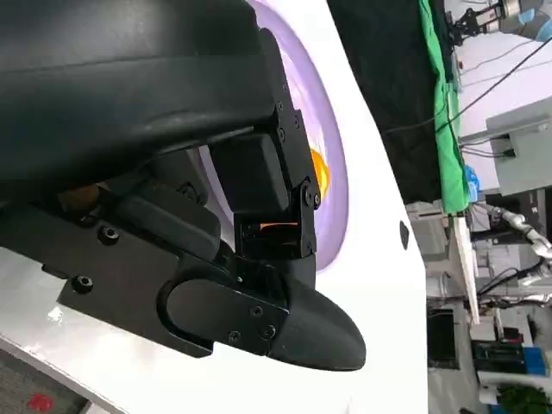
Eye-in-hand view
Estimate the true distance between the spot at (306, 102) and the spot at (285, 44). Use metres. About 0.053 m apart.
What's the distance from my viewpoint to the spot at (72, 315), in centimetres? Estimated at 12.9 cm.
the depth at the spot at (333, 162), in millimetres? 338 mm from the camera.
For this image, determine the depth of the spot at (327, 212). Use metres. The camera is 0.314 m from the spot at (327, 212).
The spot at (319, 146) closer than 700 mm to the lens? yes
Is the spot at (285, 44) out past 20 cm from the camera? yes
